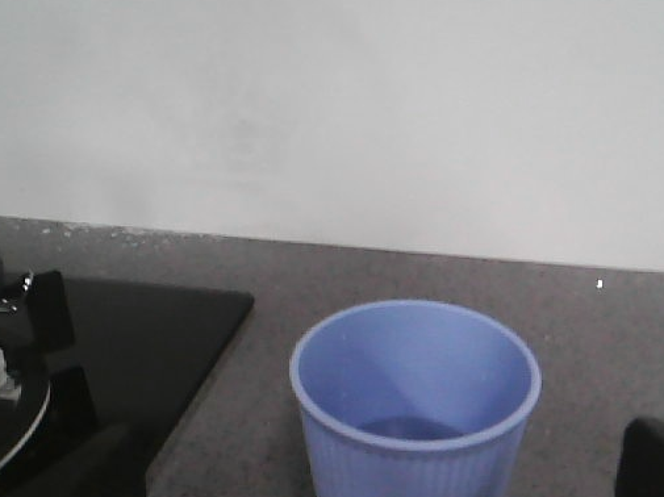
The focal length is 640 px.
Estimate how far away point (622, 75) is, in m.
0.462
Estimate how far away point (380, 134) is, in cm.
49.6
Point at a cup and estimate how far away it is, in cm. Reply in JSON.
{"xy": [416, 391], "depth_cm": 26.2}
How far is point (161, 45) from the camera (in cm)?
47.9
